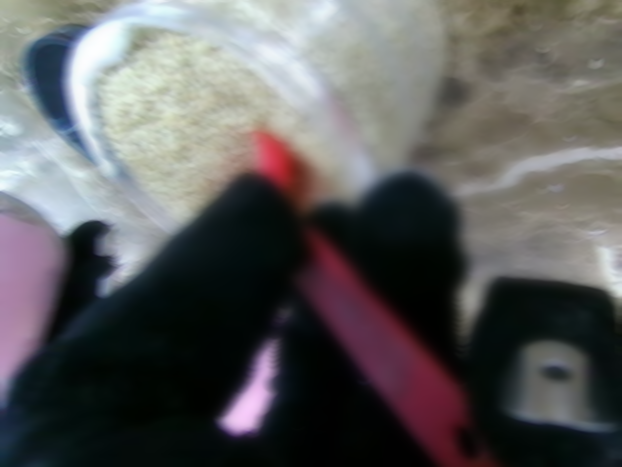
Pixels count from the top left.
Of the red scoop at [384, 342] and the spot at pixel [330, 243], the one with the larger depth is the spot at pixel [330, 243].
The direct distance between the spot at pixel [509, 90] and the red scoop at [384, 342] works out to 5.2 inches.
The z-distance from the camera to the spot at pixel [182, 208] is 6.3 inches.
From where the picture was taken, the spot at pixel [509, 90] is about 6.5 inches away.
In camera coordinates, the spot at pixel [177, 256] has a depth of 3.1 inches.
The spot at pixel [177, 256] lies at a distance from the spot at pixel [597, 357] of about 2.5 inches.
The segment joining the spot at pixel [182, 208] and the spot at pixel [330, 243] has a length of 3.0 inches.
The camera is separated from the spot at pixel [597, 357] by 2.0 inches.
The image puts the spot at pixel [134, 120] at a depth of 5.5 inches.
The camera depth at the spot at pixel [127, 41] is 4.7 inches.
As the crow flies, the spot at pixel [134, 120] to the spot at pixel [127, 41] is 1.0 inches.
